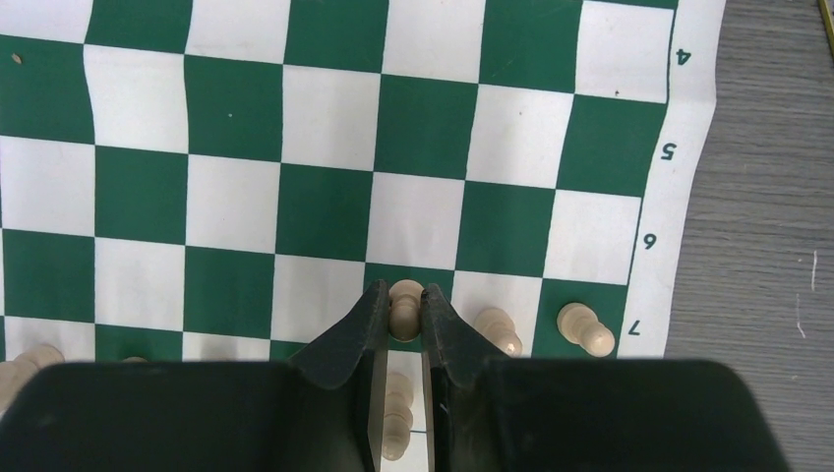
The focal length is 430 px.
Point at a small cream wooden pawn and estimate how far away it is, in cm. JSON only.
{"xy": [583, 329], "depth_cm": 16.1}
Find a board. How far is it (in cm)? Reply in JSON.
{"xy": [270, 152], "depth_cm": 16.8}
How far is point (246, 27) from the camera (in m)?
0.16
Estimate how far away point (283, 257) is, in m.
0.17
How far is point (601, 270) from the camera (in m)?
0.18
